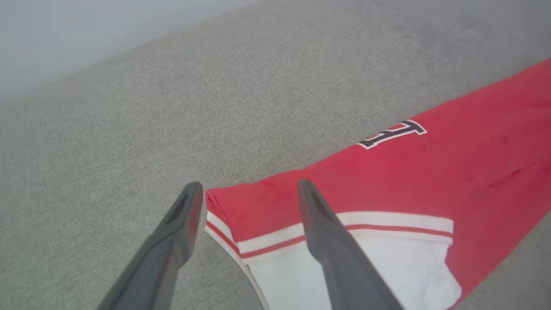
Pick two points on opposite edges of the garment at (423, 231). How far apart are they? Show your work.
Actual size: about 16.0 cm
Edges: (385, 130), (452, 305)
Apparent size = sqrt((452 - 385)^2 + (305 - 130)^2) = 187 px
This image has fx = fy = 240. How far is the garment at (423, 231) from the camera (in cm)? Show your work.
Depth = focal length * actual size / apparent size = 240 * 16.0 / 187 = 20.5 cm
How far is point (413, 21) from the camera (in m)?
0.33
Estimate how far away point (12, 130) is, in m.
0.27
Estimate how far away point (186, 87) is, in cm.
27.9
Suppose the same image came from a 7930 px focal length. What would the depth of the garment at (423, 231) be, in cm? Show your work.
Depth = focal length * actual size / apparent size = 7930 * 16.0 / 187 = 678.5 cm
